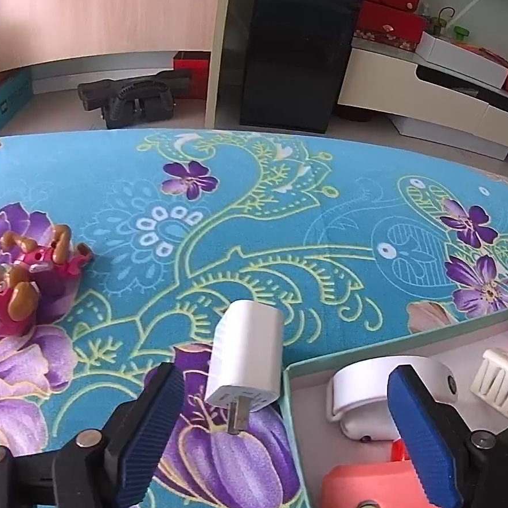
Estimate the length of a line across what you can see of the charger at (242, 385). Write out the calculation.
True size ≈ 6.1 cm
Opposite edges: (235, 434), (256, 301)
Size in the image = √((256 - 235)² + (434 - 301)²) = 135 px
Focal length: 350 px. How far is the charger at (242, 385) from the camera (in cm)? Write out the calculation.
Distance = focal length · true size / size in the image = 350 · 6.1 / 135 = 15.8 cm
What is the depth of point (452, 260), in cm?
26.0
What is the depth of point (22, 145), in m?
0.267
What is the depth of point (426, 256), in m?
0.257
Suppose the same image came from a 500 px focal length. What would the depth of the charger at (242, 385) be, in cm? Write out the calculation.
Distance = focal length · true size / size in the image = 500 · 6.1 / 135 = 22.6 cm
